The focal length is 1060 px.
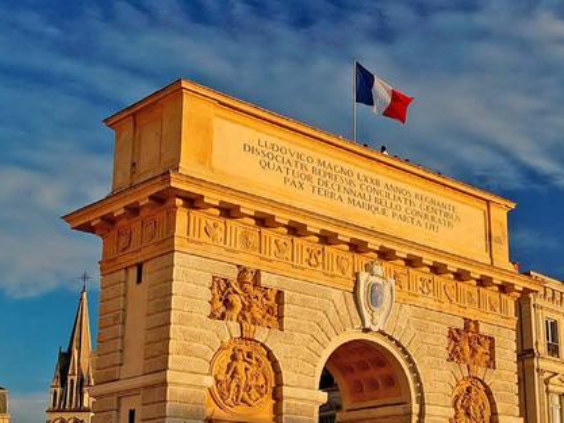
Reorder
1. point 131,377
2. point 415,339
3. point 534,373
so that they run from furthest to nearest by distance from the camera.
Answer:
1. point 534,373
2. point 415,339
3. point 131,377

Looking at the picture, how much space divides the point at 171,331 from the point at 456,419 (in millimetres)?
8422

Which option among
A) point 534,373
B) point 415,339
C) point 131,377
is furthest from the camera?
point 534,373

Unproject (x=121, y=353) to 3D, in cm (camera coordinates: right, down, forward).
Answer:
(-300, 267, 2023)

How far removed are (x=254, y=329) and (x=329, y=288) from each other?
2285 millimetres

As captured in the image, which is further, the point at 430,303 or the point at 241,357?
the point at 430,303

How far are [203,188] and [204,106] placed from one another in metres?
2.05

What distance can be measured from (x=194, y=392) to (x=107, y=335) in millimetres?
2473

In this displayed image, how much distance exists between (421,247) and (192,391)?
6927 millimetres

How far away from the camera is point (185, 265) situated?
767 inches

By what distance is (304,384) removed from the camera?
21232mm

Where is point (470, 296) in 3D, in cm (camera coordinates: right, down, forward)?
(456, 207, 2541)

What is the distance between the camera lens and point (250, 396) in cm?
2028

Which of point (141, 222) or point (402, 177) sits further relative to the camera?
point (402, 177)

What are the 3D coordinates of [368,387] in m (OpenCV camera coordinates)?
(1.99, 4.03, 24.20)

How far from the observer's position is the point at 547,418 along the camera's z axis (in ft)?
126

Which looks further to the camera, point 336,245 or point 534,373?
point 534,373

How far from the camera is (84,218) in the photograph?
70.6 ft

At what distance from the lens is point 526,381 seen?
38315mm

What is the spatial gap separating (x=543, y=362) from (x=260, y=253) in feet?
68.4

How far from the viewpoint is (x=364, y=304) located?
74.0 feet

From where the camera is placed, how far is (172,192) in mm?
19460

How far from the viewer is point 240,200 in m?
20.2
